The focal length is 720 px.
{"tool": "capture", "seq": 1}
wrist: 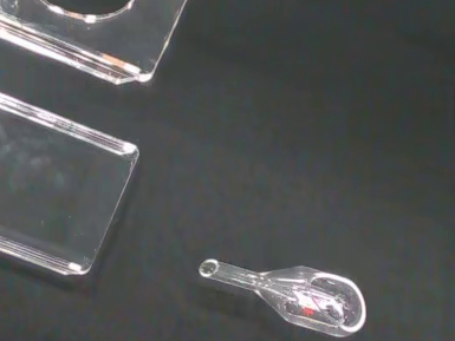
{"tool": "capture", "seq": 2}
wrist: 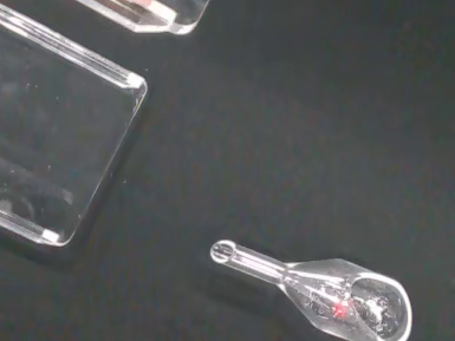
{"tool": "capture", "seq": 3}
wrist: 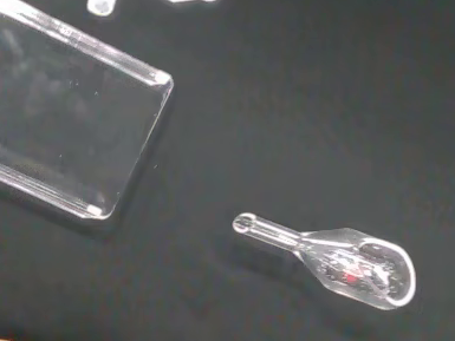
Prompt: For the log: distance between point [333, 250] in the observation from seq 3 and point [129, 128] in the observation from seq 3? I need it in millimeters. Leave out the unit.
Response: 131

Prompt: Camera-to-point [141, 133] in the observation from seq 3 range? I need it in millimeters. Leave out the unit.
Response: 401

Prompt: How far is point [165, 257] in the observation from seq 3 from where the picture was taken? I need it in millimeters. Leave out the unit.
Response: 379

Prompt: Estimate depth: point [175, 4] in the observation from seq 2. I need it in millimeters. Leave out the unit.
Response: 173

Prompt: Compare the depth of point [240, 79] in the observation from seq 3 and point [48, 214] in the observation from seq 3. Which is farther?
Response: point [240, 79] in the observation from seq 3

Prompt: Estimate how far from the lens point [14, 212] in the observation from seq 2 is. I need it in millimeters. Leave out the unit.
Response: 328

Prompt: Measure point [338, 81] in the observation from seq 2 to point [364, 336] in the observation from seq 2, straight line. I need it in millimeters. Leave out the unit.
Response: 144

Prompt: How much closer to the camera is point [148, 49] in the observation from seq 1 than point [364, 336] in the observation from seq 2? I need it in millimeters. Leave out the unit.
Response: 72

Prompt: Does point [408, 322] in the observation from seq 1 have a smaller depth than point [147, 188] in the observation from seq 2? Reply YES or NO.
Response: NO

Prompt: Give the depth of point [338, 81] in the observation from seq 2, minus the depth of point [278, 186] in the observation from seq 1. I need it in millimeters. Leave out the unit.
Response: -86

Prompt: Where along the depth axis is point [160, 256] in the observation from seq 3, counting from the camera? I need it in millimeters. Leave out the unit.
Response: 379

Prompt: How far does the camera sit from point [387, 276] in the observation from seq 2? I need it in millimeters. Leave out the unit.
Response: 383

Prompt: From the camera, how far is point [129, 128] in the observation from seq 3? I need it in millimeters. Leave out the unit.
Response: 399

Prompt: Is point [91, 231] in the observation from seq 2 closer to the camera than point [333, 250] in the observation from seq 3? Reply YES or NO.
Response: YES

